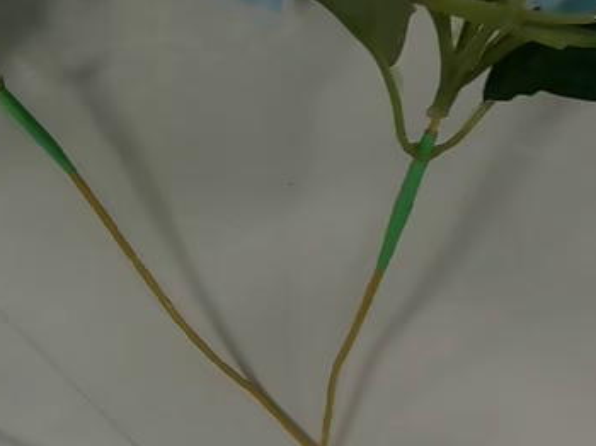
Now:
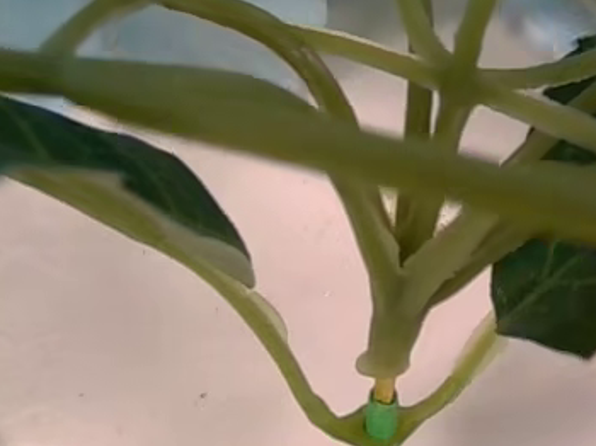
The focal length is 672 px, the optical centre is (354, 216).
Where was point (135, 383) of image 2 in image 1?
[252, 173]
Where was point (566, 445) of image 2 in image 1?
[513, 216]
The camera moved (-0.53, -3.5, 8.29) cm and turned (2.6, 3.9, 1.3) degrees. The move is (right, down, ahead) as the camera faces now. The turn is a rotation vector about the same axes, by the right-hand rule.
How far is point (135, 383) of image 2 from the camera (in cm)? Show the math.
In image 1: (252, 173)
Lens distortion: small
Corrected for the turn = (252, 173) rotated by (-2.6, -3.9, -1.3) degrees = (204, 206)
Disparity in y = 206 - 383 = -177 px
Pixels from centre = 206 - 216 = -10 px
Depth = (focal length × move down - pixels from centre × move ahead) / disparity = (672 × (-3.5) - (-10) × 8.29) / (-177) = (-2352 - (-82.9)) / (-177) = -2269.1 / (-177) = 12.8 cm
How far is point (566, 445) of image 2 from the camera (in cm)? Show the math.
In image 1: (513, 216)
Lens distortion: small
Corrected for the turn = (513, 216) rotated by (-2.6, -3.9, -1.3) degrees = (466, 243)
Disparity in y = 243 - 445 = -202 px
Pixels from centre = 243 - 216 = 27 px
Depth = (focal length × move down - pixels from centre × move ahead) / disparity = (672 × (-3.5) - 27 × 8.29) / (-202) = (-2352 - 223.83) / (-202) = -2575.83 / (-202) = 12.8 cm
